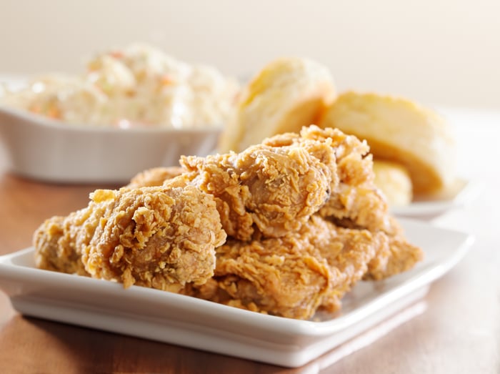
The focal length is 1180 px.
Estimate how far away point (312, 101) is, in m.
0.81
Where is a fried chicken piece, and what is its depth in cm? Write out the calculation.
Location: (293, 269)
Opposite edges: (184, 292), (387, 245)
Size in pixels = sqrt((387 - 184)^2 + (292 - 245)^2) = 208 px
Real size: about 9.6 cm
Distance from the camera = focal length * real size / size in pixels = 1180 * 9.6 / 208 = 54.5 cm
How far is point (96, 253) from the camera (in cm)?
51.6
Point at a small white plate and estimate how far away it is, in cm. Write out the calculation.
Location: (441, 201)
Opposite edges: (394, 214), (481, 187)
Size in pixels = sqrt((481 - 394)^2 + (214 - 187)^2) = 91 px
Real size: about 6.2 cm
Distance from the camera = focal length * real size / size in pixels = 1180 * 6.2 / 91 = 80.4 cm
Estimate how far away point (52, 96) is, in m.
0.94
